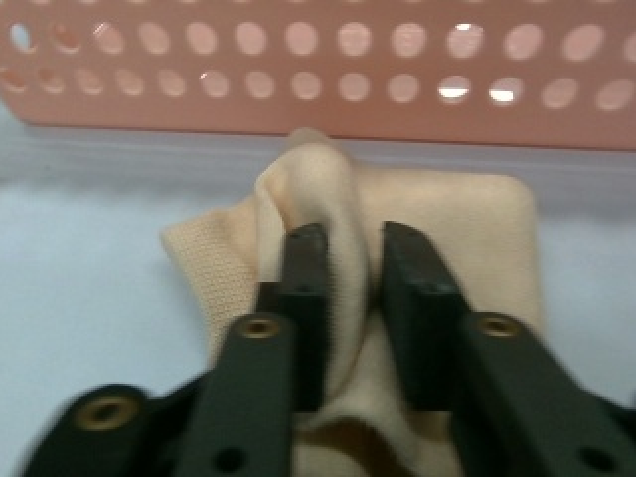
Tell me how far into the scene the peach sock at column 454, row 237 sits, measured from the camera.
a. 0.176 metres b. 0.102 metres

b.

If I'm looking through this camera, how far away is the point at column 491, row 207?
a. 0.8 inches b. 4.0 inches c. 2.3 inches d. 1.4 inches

b.

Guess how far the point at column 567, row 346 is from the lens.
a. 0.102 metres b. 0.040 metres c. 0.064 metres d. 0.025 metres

a.

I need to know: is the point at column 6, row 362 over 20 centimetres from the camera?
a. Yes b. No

b.

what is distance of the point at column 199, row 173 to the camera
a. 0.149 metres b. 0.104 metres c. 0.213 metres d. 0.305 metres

a.

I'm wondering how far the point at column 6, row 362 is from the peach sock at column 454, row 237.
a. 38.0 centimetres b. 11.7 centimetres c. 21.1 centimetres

b.

